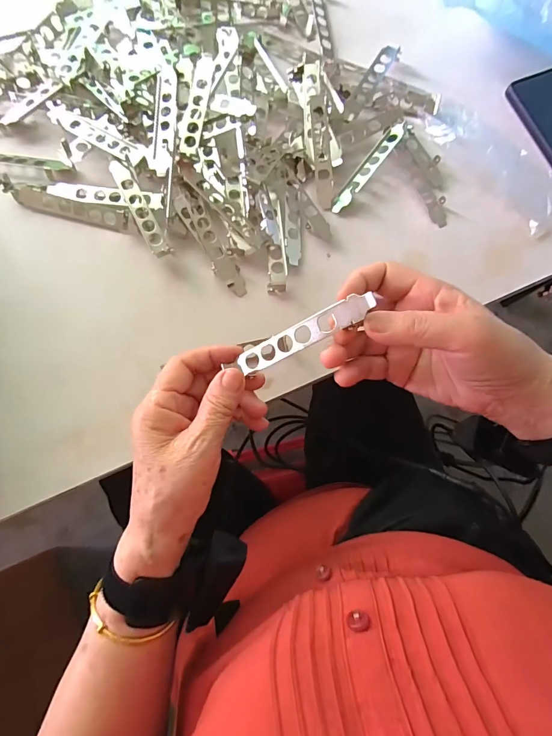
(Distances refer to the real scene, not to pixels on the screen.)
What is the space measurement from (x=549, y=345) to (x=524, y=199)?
865 millimetres

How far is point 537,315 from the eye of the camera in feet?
3.79

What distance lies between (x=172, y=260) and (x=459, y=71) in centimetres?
39.7

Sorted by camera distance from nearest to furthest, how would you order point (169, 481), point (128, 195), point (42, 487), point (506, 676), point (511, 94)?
point (506, 676) < point (169, 481) < point (42, 487) < point (128, 195) < point (511, 94)

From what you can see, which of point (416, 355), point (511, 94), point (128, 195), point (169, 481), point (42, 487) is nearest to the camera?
point (169, 481)

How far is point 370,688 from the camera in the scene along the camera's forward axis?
0.18 meters

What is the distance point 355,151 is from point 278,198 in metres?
0.10

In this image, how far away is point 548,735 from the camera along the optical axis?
15.1 cm

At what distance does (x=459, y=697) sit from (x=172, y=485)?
185 millimetres

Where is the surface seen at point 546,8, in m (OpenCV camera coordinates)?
(0.313, -0.416, 0.420)

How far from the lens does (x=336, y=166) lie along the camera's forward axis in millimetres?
389

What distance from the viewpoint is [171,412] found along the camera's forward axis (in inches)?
10.10

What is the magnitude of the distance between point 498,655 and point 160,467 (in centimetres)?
21.1

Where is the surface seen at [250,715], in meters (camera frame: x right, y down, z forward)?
(-0.013, 0.177, 0.185)

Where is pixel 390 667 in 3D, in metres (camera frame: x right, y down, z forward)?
(0.059, 0.154, 0.187)

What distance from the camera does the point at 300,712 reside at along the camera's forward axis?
17.8 centimetres

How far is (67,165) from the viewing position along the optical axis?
37.7cm

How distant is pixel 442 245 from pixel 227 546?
1.190ft

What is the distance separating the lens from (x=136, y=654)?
0.25m

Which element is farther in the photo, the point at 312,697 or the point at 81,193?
the point at 81,193

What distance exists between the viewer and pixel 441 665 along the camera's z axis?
0.18 meters

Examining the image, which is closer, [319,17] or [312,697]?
[312,697]

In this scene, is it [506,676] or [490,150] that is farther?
[490,150]
